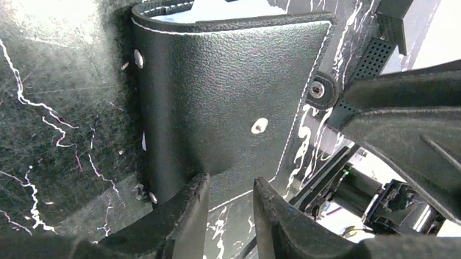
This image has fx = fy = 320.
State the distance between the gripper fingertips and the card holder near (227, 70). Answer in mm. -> 55 millimeters
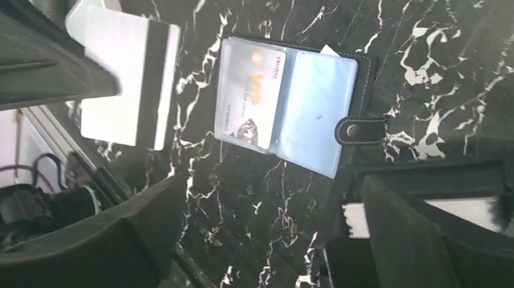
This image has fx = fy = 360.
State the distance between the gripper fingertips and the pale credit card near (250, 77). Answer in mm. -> 178 millimeters
